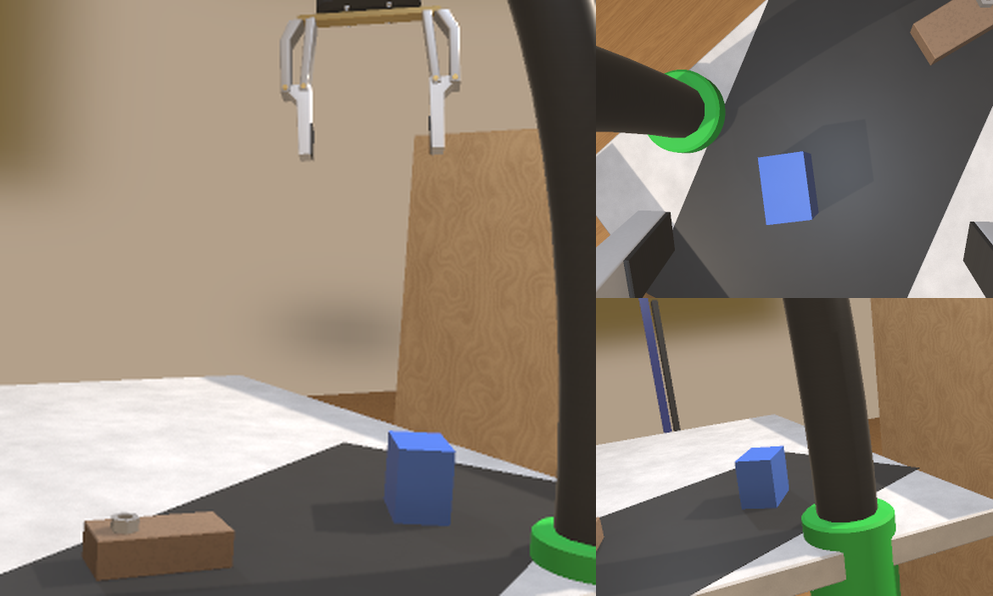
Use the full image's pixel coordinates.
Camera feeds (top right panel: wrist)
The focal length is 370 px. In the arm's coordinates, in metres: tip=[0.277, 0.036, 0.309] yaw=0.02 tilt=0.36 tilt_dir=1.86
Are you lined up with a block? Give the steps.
Block: at (788, 187)
Where the gripper would land: (846, 189)
Error right in the image ≈ -0.051 m
Error up in the image ≈ 0.003 m
Image right, in the arm's axes = (cos(yaw), sin(yaw)) = (cos(0.02), sin(0.02)) = (1.000, 0.020)
Image up, in the arm's axes = (-sin(yaw), cos(yaw)) = (-0.020, 1.000)
Move = error right × image right + error up × image up = -0.051 × (1.000, 0.020) + 0.003 × (-0.020, 1.000) = (-0.051, 0.002) m
Goal = tip + move = (0.277, 0.036) + (-0.051, 0.002) = (0.226, 0.038) m
Length of the move = √((-0.051)² + 0.002²) = 0.051 m
Lined up (within 0.02 m)? 0.051 ≥ 0.02, so no
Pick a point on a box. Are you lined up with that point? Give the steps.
Box: at (961, 21)
Where the gripper would land: (846, 189)
Error right in the image ≈ 0.107 m
Error up in the image ≈ 0.166 m
Image right, in the arm's axes = (cos(yaw), sin(yaw)) = (cos(0.02), sin(0.02)) = (1.000, 0.020)
Image up, in the arm's axes = (-sin(yaw), cos(yaw)) = (-0.020, 1.000)
Move = error right × image right + error up × image up = 0.107 × (1.000, 0.020) + 0.166 × (-0.020, 1.000) = (0.104, 0.168) m
Goal = tip + move = (0.277, 0.036) + (0.104, 0.168) = (0.381, 0.204) m
Length of the move = √(0.104² + 0.168²) = 0.198 m
Lined up (within 0.02 m)? 0.198 ≥ 0.02, so no
